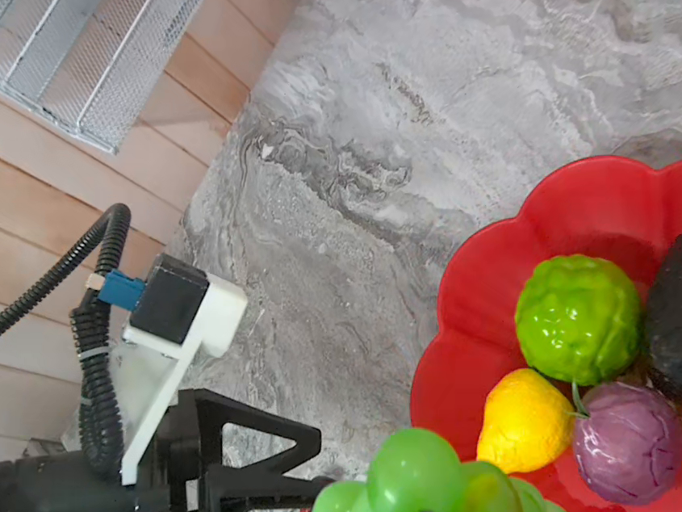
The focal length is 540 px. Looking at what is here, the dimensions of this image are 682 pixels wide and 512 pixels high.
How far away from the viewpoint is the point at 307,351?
491 mm

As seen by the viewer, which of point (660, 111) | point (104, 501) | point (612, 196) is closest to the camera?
point (104, 501)

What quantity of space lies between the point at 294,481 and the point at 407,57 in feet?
1.397

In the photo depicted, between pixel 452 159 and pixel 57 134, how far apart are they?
47.1 cm

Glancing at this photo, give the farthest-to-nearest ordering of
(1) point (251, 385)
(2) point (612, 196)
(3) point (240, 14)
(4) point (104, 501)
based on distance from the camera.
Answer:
(3) point (240, 14), (1) point (251, 385), (2) point (612, 196), (4) point (104, 501)

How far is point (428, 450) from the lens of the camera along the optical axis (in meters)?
0.097

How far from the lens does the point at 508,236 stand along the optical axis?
13.84 inches

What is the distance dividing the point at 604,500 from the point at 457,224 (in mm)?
215

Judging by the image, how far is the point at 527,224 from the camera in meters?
0.346

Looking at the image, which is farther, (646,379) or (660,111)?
(660,111)

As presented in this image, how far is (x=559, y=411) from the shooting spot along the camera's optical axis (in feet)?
0.964

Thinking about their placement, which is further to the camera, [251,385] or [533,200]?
[251,385]

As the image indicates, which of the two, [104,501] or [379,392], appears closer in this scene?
[104,501]

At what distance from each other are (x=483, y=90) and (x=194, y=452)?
36.2 cm

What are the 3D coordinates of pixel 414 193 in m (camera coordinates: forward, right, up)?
(0.480, 0.067, 0.053)

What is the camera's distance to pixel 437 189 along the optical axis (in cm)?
46.6

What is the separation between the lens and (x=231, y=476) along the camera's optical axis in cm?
24.3

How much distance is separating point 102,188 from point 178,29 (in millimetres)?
227

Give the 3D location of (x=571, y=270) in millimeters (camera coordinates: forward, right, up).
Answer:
(291, 129, -8)

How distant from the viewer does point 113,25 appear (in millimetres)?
634

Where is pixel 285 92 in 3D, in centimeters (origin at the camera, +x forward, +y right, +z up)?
(67.5, -6.6, 19.0)

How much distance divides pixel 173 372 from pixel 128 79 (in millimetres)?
406

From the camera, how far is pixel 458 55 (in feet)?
1.673
